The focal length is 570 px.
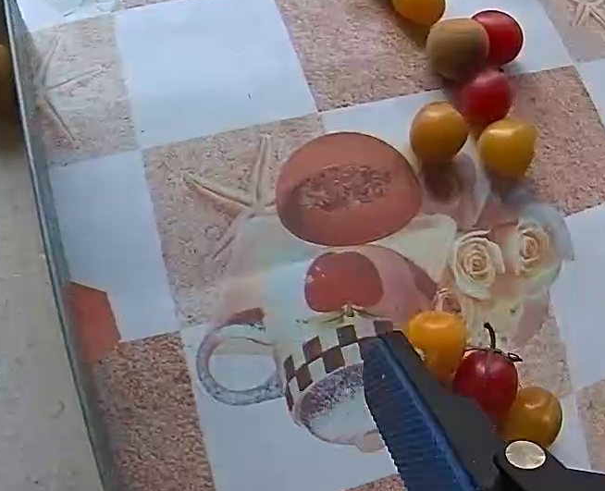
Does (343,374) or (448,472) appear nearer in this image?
(448,472)

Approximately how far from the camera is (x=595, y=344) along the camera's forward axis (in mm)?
201

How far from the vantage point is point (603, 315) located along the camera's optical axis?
20.4cm

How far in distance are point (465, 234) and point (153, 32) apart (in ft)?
0.462

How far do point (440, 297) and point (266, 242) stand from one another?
0.063 metres

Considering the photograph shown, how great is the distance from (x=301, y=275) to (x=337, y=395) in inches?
1.62

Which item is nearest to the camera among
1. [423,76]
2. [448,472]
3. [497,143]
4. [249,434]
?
[448,472]

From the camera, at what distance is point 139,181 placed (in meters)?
0.187

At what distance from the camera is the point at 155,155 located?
191 mm

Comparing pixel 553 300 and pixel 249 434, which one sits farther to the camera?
pixel 553 300

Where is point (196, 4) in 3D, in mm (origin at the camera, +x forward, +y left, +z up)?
(212, 40, 97)

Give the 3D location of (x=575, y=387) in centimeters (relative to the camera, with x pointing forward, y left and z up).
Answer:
(19.4, -10.5, -5.5)

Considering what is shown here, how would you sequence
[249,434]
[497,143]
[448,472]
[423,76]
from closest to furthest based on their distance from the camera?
1. [448,472]
2. [249,434]
3. [497,143]
4. [423,76]

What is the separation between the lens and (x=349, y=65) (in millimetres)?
215

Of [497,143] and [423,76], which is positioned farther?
[423,76]

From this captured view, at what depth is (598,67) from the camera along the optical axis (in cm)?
24.1

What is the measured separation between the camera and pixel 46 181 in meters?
0.174

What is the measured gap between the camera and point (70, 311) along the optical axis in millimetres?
163

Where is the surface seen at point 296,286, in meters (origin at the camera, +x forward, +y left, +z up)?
(0.187, 0.002, -0.013)

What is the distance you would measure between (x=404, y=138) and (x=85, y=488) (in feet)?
0.534

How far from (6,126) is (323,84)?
11.9 centimetres

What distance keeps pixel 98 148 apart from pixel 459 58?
5.46 inches

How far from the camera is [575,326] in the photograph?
201mm
